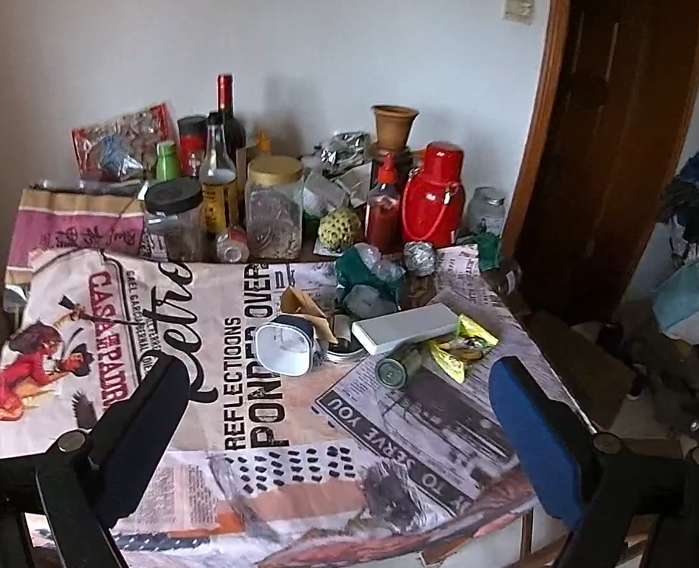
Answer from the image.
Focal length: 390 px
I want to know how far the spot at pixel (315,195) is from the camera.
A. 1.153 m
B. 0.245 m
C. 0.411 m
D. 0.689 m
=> D.
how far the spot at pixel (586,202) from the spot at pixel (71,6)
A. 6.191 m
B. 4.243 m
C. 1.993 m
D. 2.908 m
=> C.
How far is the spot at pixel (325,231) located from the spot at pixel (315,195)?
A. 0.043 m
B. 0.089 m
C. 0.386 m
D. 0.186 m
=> B.
